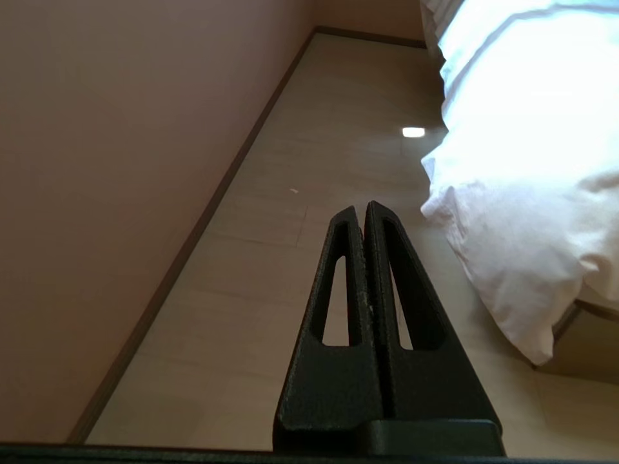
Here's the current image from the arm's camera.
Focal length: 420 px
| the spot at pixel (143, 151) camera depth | 33 inches. |
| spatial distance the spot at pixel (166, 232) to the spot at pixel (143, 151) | 9 inches. |
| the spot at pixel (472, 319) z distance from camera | 41 inches. |
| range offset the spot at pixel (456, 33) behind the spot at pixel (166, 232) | 14 inches. |
